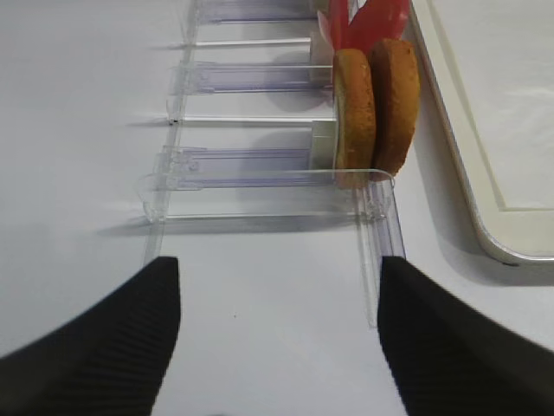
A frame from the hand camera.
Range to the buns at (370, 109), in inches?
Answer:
10.3in
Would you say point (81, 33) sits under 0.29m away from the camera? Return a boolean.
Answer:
False
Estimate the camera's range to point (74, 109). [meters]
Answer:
0.402m
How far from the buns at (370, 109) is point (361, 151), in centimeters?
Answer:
2.7cm
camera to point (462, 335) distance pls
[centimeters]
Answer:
7.7cm
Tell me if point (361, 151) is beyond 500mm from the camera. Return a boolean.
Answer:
False
